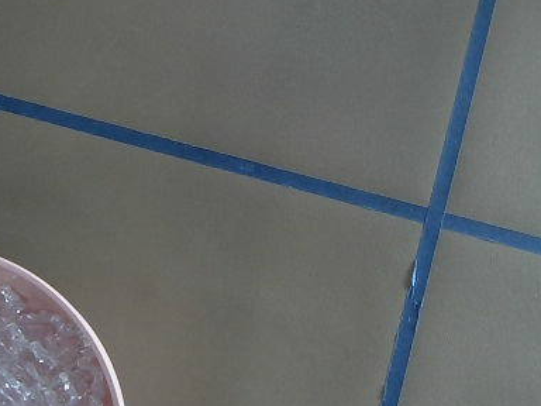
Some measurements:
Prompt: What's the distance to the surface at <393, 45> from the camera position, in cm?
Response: 42.7

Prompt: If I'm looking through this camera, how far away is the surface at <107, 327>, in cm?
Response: 39.8

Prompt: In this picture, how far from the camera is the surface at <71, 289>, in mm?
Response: 401

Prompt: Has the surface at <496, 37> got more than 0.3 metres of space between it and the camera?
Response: Yes

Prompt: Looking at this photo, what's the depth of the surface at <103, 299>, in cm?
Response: 40.0

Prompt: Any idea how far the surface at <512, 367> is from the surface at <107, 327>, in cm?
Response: 24.6

